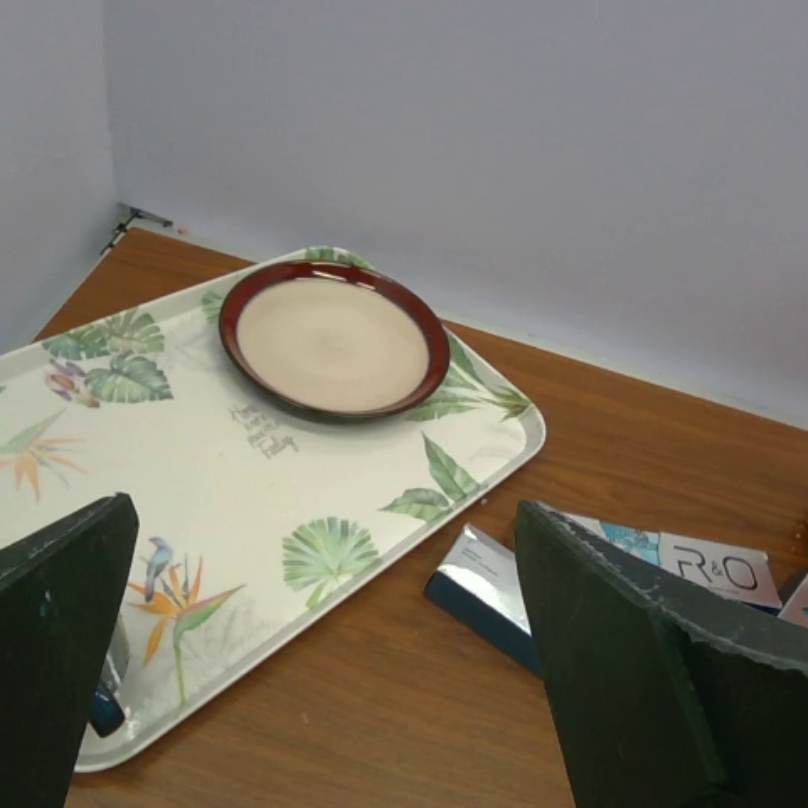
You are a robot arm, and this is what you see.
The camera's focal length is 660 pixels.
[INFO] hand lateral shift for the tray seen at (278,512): 4.8 cm to the left
